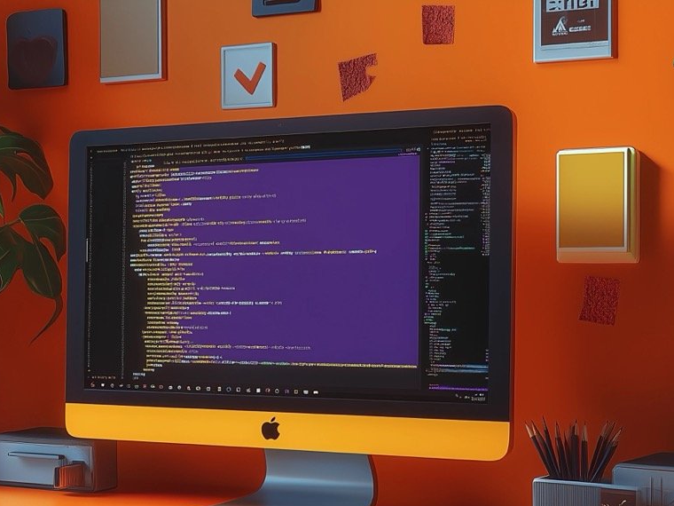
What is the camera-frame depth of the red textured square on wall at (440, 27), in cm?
164.6
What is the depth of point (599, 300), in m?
1.533
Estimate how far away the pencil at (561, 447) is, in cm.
135.0
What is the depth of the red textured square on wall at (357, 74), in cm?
171.5
